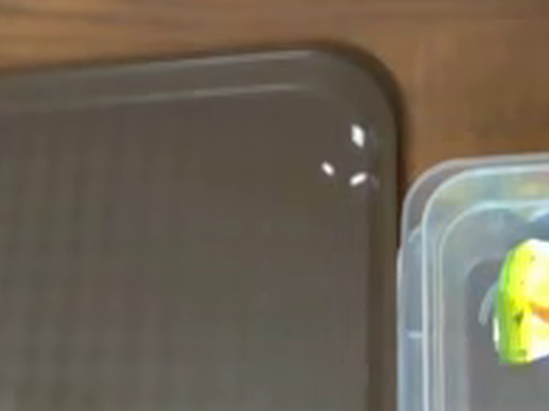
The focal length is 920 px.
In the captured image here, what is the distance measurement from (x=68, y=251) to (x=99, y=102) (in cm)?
7.9

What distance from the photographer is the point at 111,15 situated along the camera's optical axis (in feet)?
1.577

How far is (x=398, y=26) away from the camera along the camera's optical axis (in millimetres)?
437

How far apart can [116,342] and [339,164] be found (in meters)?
0.132

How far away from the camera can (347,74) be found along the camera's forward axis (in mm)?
432

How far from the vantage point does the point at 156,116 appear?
0.454 meters

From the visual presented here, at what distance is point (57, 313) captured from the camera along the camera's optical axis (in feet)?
1.431

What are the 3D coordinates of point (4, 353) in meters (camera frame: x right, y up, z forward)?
(-0.132, -0.072, 0.437)

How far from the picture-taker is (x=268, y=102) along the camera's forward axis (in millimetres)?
440

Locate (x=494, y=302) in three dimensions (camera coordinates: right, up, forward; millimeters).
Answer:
(88, -39, 383)

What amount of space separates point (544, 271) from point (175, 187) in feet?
0.572

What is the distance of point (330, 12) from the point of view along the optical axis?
1.470ft

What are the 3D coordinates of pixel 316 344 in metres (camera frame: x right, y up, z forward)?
(0.017, -0.060, 0.401)

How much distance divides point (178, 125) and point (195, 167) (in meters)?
0.025

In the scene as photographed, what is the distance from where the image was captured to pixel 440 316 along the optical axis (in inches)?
15.35

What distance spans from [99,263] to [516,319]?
0.193m

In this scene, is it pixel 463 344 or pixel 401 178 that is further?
pixel 401 178

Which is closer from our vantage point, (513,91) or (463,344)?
(463,344)

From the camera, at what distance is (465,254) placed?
0.393 m

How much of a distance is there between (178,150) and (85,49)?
0.085 meters
